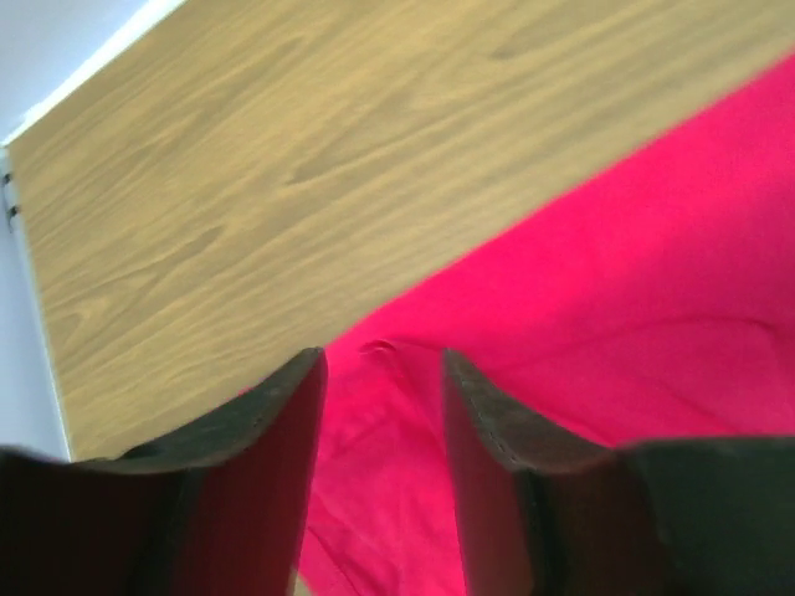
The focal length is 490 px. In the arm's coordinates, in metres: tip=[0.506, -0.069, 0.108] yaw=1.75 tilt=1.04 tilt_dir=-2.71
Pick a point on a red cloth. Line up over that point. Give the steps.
Red cloth: at (630, 311)
Going straight down, the gripper lands at: (461, 356)
Error right in the picture ≈ 0.072 m
Error up in the picture ≈ 0.017 m
Picture right, in the arm's axes = (cos(yaw), sin(yaw)) = (cos(1.75), sin(1.75)) = (-0.178, 0.984)
Picture up, in the arm's axes = (-sin(yaw), cos(yaw)) = (-0.984, -0.178)
Move = error right × picture right + error up × picture up = 0.072 × (-0.178, 0.984) + 0.017 × (-0.984, -0.178) = (-0.030, 0.068) m
New position = tip + move = (0.506, -0.069) + (-0.030, 0.068) = (0.476, -0.001) m
Distance to move = √((-0.030)² + 0.068²) = 0.074 m
Lined up to begin with (within 0.02 m)? 0.074 ≥ 0.02, so no
